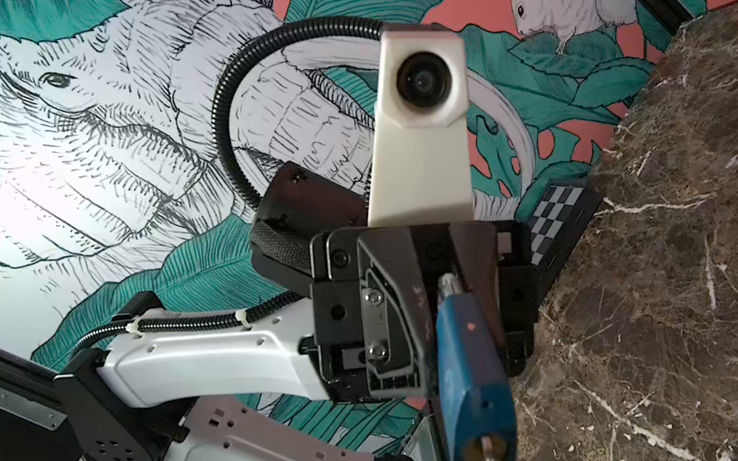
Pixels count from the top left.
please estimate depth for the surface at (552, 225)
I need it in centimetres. 63.2
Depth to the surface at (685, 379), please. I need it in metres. 0.336
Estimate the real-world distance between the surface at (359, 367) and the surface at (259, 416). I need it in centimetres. 29.6
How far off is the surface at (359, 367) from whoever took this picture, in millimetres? 208
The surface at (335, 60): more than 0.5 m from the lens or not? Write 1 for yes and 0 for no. 1
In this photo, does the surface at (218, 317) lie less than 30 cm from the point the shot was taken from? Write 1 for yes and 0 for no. 0
